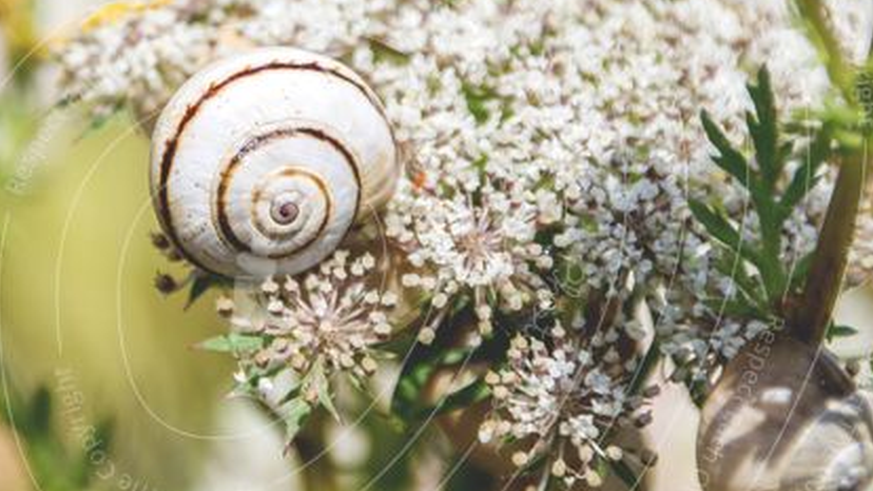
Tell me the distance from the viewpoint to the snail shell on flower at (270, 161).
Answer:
approx. 167 mm
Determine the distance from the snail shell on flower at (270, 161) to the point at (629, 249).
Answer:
approx. 24 mm
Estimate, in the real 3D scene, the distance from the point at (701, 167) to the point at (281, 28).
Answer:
approx. 29 mm
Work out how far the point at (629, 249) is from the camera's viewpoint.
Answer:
approx. 169 mm
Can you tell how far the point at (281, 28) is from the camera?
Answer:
approx. 171 mm
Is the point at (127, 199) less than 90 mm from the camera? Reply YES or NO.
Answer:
NO
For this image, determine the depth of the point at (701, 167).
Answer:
approx. 171 mm
